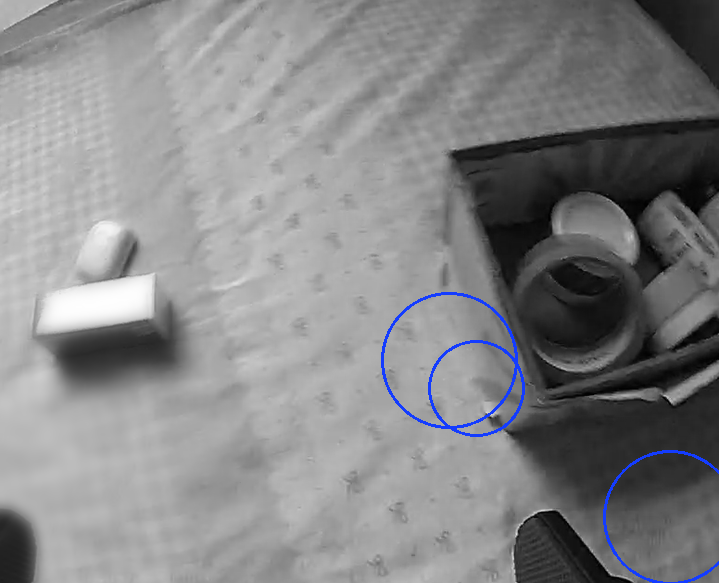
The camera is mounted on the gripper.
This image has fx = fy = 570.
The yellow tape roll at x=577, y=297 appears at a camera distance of 408 millimeters.
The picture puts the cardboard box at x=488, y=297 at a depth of 336 millimeters.
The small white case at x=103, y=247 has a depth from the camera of 442 millimeters.
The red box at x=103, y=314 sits 389 millimeters from the camera.
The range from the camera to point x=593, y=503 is 351 millimeters.
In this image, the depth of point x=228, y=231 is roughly 459 millimeters.
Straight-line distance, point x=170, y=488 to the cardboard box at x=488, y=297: 252 millimeters.
